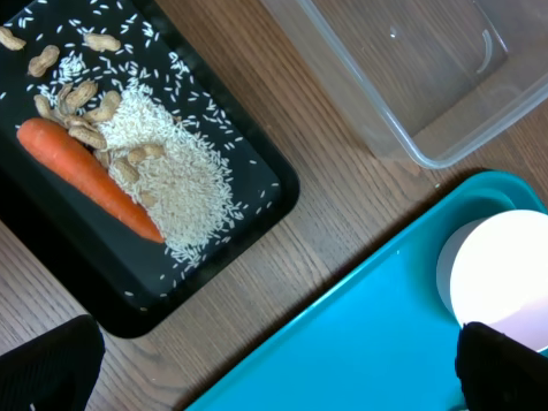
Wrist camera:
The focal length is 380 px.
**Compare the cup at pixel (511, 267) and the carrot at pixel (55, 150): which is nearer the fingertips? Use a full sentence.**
Of the cup at pixel (511, 267) and the carrot at pixel (55, 150), the one closer to the gripper's fingertips is the carrot.

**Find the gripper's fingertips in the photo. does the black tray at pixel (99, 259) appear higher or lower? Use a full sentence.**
The black tray at pixel (99, 259) is higher in the photo.

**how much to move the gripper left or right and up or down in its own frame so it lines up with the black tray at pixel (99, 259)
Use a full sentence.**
Aligning the claw with the black tray at pixel (99, 259) in the gripper's frame takes 15.1 centimeters to the left and 10.6 centimeters down.

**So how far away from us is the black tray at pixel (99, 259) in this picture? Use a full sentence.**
From the viewpoint of this photo, the black tray at pixel (99, 259) is 31.0 centimeters away.

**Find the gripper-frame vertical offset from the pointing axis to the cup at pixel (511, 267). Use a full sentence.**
In the gripper's own frame, the vertical correction needed to align with the cup at pixel (511, 267) is 12.5 centimeters down.

